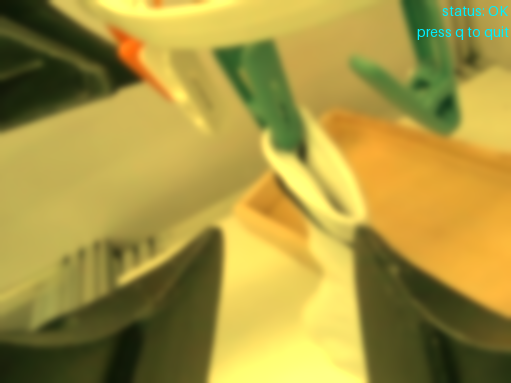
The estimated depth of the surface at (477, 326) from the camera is 3 inches.
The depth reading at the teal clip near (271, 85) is 6 inches.
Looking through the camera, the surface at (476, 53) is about 30 inches away.
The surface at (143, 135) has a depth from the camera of 29 inches.
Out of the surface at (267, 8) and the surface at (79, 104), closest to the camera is the surface at (267, 8).
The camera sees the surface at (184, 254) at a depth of 5 inches.
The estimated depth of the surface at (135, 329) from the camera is 3 inches.
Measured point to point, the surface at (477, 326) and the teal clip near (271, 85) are 4 inches apart.
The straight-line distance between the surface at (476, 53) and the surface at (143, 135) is 23 inches.
